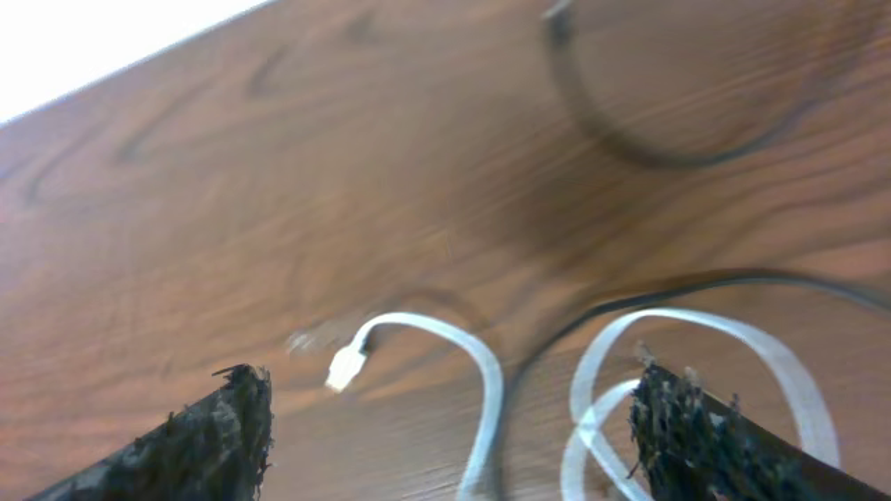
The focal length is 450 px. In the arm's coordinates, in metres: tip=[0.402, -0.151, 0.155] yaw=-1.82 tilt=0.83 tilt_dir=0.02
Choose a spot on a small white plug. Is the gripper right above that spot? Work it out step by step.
Small white plug: at (348, 362)
Going straight down, the gripper lands at: (524, 417)
Error right in the image ≈ -0.105 m
Error up in the image ≈ 0.031 m
Image right, in the arm's axes = (cos(yaw), sin(yaw)) = (cos(-1.82), sin(-1.82)) = (-0.247, -0.969)
Image up, in the arm's axes = (-sin(yaw), cos(yaw)) = (0.969, -0.247)
Move = error right × image right + error up × image up = -0.105 × (-0.247, -0.969) + 0.031 × (0.969, -0.247) = (0.056, 0.094) m
New position = tip + move = (0.402, -0.151) + (0.056, 0.094) = (0.458, -0.057) m
Distance to move = √(0.056² + 0.094²) = 0.109 m
Lined up (within 0.02 m)? 0.109 ≥ 0.02, so no
